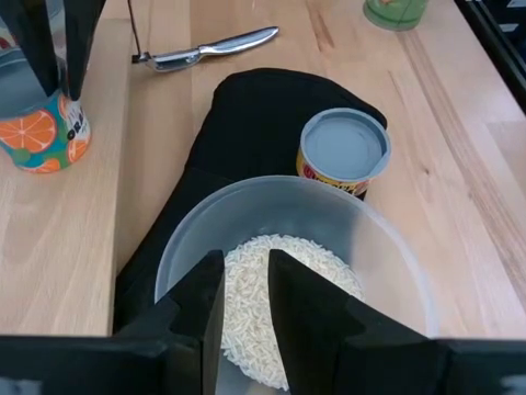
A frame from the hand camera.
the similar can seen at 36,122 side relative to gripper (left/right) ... left
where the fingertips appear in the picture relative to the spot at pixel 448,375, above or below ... above
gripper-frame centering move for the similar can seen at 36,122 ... left by 118 mm and up by 27 mm
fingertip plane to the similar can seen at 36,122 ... 124 mm
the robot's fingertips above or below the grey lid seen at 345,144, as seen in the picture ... below
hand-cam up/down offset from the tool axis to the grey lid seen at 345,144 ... up by 4 mm
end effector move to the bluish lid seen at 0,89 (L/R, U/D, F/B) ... left by 145 mm, up by 46 mm and forward by 138 mm
